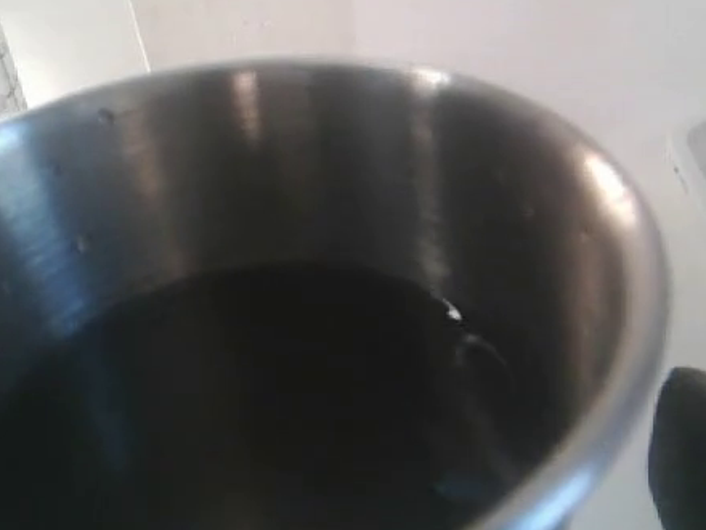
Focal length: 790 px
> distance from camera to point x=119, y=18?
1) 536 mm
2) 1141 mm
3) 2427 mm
1
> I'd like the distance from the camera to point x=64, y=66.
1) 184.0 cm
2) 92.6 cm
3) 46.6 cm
3
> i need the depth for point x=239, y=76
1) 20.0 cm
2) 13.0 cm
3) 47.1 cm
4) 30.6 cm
2
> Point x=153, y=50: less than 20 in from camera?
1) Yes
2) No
1
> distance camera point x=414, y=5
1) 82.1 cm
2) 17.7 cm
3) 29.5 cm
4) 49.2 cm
4
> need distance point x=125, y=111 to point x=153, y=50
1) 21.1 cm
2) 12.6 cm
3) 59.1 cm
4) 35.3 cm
1
